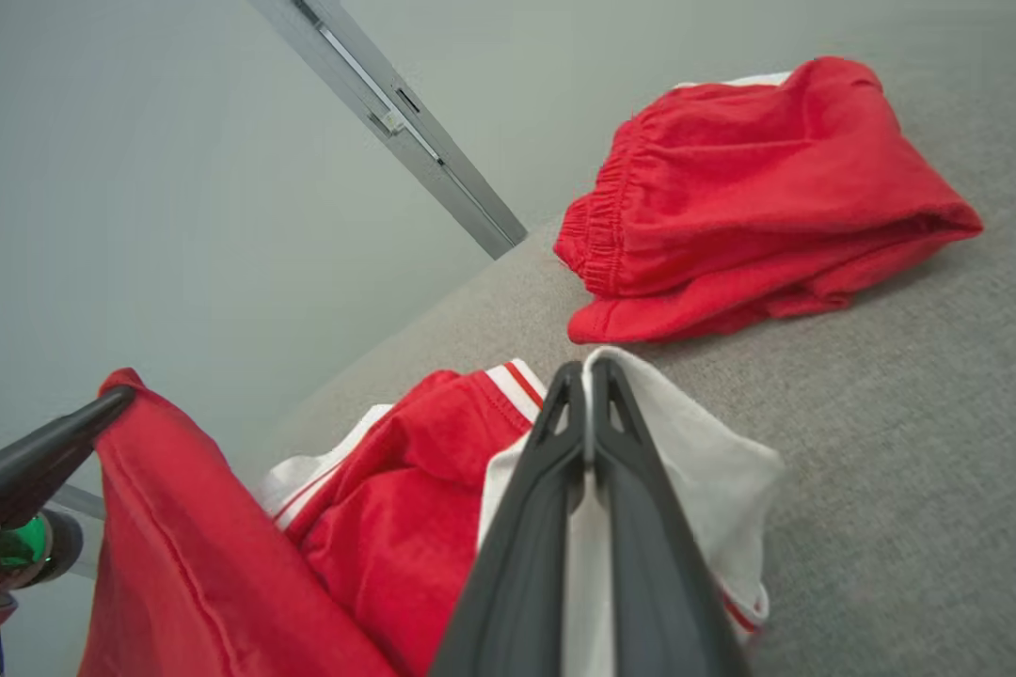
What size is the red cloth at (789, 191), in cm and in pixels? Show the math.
Physical size: about 15.1 cm
Edges: (556, 243), (926, 162)
Size in pixels = sqrt((926 - 556)^2 + (243 - 162)^2) = 379 px
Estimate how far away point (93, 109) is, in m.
0.475
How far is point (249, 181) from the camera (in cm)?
54.9
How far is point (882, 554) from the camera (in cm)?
12.2
